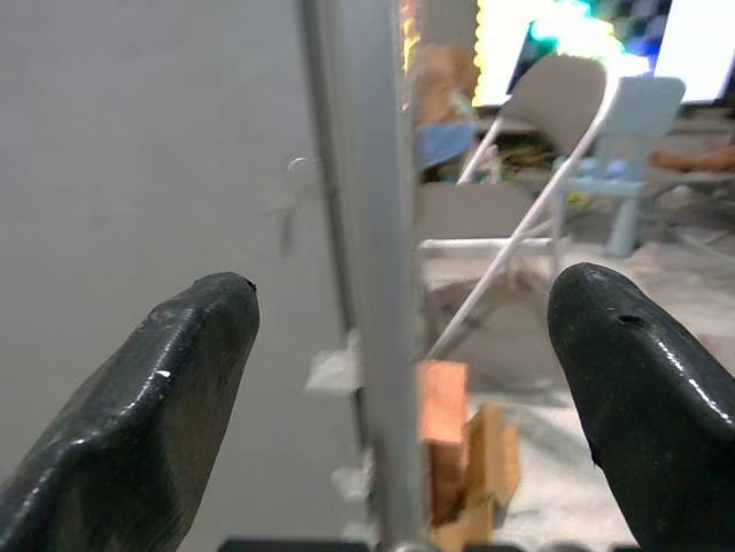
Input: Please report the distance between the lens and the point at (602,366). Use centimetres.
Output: 8 centimetres
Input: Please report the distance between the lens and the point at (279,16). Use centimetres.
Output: 19 centimetres
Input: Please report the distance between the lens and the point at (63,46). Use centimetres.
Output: 20 centimetres
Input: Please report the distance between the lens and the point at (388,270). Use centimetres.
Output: 25 centimetres
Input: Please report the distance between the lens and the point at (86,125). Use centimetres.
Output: 22 centimetres
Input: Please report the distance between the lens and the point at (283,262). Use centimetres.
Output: 25 centimetres
